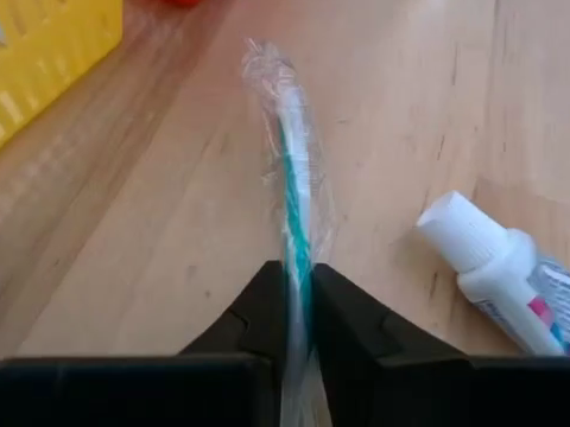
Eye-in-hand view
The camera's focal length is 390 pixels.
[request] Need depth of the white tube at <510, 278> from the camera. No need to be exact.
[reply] 10 centimetres
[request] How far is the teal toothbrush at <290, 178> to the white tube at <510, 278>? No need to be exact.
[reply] 6 centimetres
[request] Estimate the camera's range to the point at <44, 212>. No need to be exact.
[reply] 11 centimetres
